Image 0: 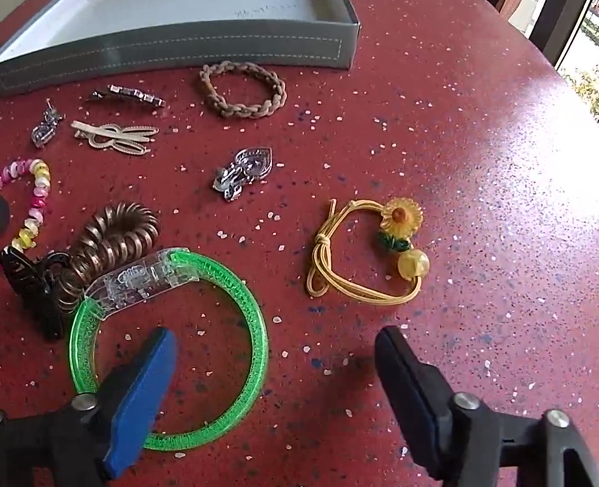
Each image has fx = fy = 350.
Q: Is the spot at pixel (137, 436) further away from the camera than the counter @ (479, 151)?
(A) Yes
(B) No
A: B
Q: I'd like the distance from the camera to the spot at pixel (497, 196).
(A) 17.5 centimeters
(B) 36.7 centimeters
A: A
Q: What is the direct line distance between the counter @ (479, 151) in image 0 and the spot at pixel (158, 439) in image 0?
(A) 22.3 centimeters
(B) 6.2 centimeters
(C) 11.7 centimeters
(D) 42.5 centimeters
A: A
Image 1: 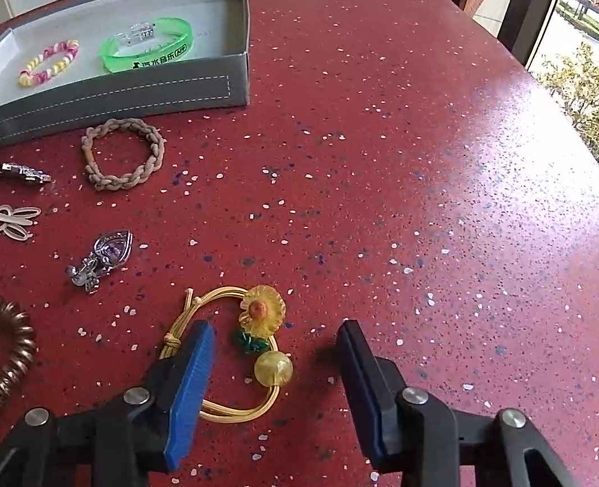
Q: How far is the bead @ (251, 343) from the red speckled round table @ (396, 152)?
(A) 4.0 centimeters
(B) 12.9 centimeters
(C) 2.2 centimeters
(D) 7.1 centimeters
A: B
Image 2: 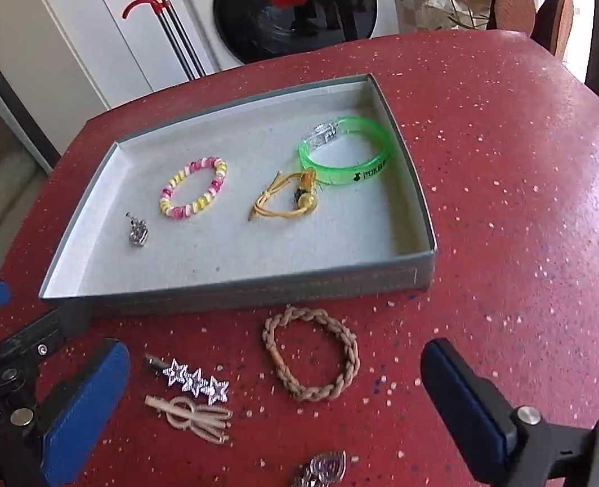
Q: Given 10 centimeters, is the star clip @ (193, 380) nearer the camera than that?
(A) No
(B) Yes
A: A
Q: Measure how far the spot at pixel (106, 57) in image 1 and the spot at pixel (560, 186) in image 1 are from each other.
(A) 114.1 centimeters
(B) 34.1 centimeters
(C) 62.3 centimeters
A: B
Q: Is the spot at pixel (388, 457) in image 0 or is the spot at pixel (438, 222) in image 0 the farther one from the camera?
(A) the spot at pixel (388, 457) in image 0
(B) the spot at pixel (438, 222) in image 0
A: B
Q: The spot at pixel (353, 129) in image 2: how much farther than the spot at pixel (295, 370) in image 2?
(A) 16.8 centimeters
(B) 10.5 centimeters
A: B
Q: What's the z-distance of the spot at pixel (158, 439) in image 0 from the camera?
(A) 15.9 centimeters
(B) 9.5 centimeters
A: B
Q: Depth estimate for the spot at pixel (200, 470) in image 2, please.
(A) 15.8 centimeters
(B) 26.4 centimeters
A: A
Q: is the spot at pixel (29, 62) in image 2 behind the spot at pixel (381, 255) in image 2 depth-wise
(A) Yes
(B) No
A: A
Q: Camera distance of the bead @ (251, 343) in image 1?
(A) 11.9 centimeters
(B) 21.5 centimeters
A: A
